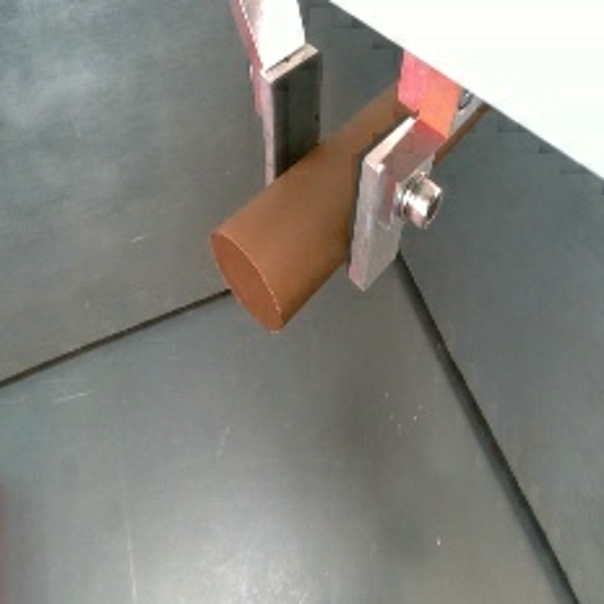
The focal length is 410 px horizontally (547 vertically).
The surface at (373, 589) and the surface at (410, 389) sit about 4.3 in from each other.
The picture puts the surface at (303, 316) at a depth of 13.3 in.
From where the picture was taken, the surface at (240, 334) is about 13.1 in away.
